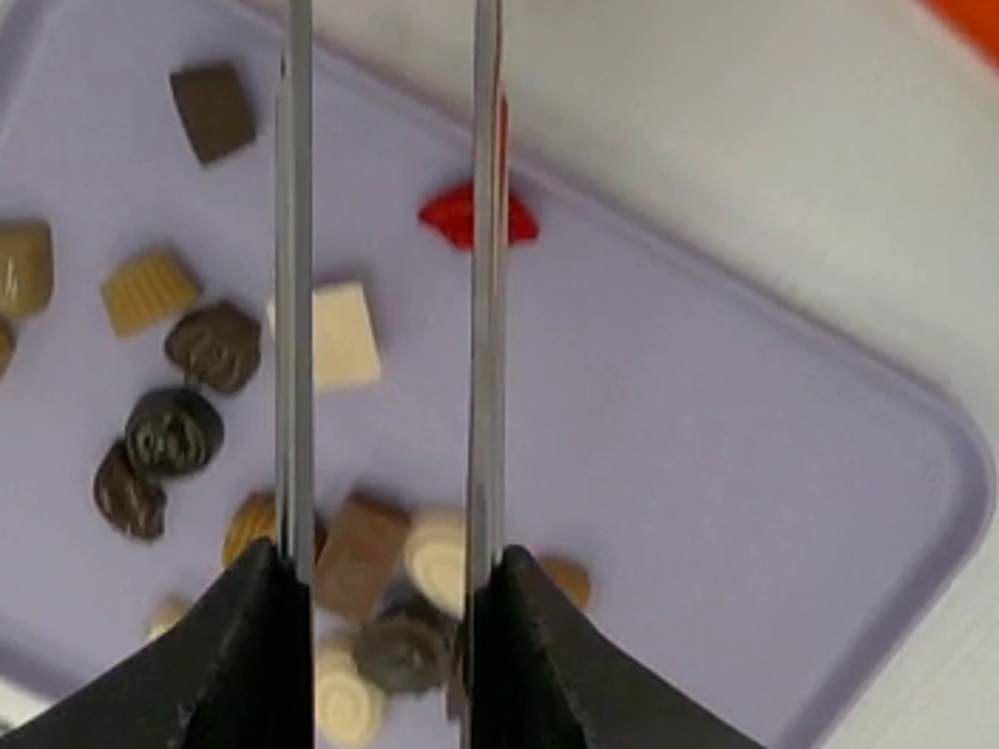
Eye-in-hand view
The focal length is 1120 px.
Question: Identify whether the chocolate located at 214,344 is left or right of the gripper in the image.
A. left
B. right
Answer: A

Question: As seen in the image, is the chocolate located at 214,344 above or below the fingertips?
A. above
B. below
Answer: A

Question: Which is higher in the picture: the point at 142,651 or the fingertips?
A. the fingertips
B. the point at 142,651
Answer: A

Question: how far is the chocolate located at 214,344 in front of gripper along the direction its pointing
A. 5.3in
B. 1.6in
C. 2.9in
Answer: A

